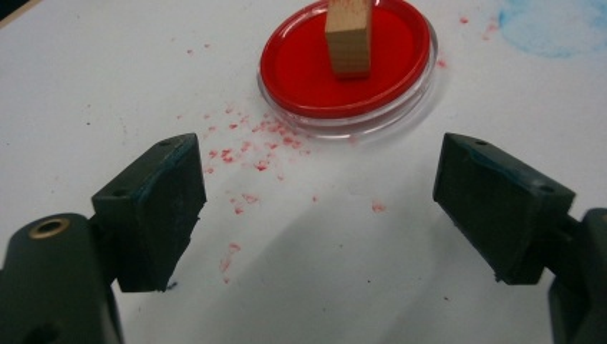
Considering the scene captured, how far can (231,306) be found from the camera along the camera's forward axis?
4.28 inches

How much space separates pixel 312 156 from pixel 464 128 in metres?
0.06

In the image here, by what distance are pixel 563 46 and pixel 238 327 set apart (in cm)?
16.7

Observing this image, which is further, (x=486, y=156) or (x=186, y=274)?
(x=186, y=274)

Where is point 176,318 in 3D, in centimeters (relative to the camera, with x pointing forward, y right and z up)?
(11.1, -4.6, -5.3)

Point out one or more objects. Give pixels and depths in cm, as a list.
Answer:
- small wooden stamp block (350, 36): 11.2 cm

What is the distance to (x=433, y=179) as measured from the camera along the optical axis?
11.4 cm

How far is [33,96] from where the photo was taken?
0.21 m

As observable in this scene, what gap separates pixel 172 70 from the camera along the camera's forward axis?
7.41 inches

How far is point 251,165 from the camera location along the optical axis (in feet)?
0.45

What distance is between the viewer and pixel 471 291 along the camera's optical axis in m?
0.09

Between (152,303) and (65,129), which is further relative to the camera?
(65,129)

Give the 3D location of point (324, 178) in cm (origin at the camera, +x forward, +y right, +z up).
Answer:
(12.5, 0.8, -0.2)

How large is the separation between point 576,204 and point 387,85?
7.3cm

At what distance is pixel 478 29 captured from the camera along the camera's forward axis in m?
0.14

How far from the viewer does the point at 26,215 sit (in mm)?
159

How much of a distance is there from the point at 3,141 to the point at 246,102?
16.8 centimetres

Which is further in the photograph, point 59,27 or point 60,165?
point 59,27
